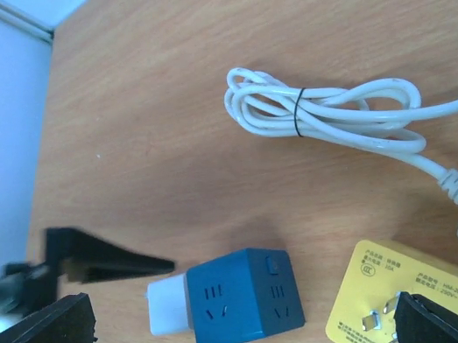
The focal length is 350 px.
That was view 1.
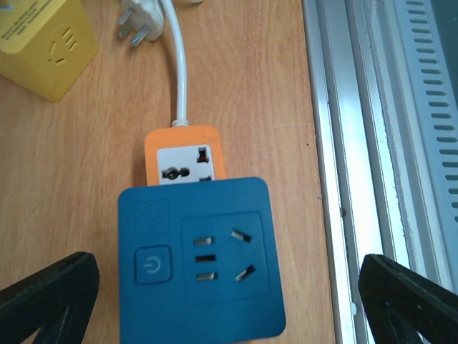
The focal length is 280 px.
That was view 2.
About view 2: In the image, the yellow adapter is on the left.
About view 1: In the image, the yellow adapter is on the right.
